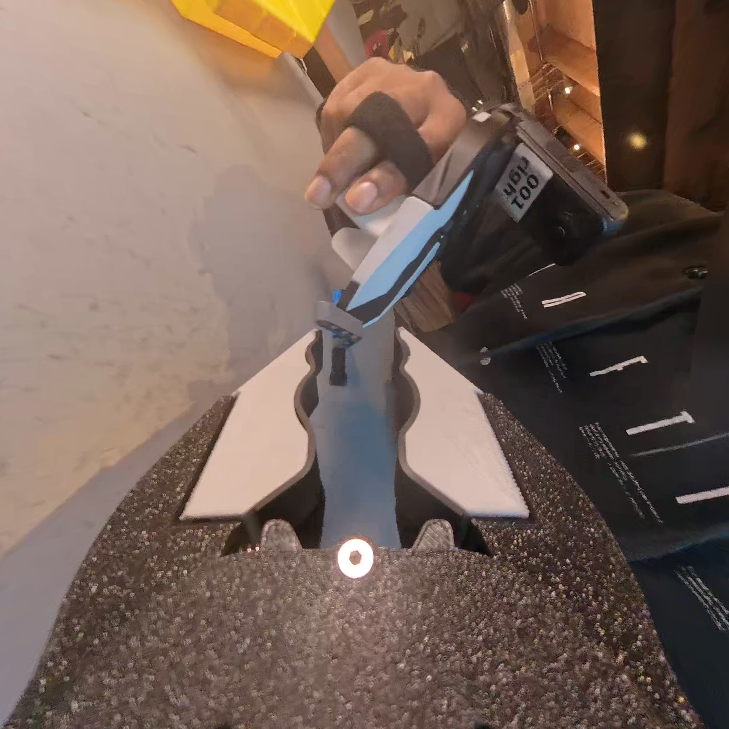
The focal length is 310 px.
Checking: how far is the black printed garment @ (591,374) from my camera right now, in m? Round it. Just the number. 0.23
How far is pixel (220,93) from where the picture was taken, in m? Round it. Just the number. 0.26
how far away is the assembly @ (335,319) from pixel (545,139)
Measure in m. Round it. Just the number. 0.18
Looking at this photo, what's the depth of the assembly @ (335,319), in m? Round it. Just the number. 0.13
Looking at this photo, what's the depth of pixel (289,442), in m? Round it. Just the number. 0.08
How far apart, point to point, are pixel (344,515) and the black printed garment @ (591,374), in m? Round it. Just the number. 0.21
